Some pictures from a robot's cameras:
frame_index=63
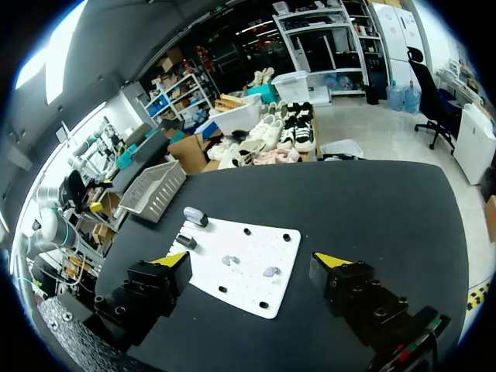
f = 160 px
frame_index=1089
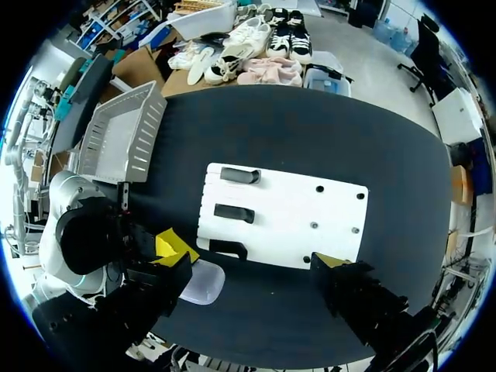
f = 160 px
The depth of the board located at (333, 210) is 25 cm.
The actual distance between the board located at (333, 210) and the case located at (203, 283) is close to 23 cm.
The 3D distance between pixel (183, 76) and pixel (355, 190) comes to 88 cm.
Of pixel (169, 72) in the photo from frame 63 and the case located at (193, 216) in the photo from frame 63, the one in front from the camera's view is the case located at (193, 216) in the photo from frame 63.
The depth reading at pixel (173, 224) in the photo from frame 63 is 44 cm.
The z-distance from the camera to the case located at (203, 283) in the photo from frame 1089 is 11 cm.
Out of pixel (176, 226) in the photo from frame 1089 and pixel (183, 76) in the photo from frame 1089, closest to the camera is pixel (176, 226) in the photo from frame 1089.
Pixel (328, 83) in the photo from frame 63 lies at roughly 215 cm from the camera.
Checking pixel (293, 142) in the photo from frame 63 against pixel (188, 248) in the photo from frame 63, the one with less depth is pixel (188, 248) in the photo from frame 63.
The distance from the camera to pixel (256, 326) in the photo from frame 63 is 19 cm.
